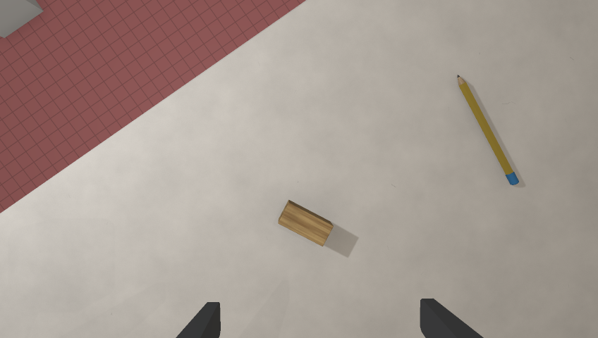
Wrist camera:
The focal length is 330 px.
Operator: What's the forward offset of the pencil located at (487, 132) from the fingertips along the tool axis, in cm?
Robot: 25.1
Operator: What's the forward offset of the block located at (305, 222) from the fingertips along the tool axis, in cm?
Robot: 22.1
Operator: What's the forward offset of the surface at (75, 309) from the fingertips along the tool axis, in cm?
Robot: 24.0
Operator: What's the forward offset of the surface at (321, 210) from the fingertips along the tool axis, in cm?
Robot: 25.1
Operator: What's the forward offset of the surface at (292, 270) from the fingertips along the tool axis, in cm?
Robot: 24.8
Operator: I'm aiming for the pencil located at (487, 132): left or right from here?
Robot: right
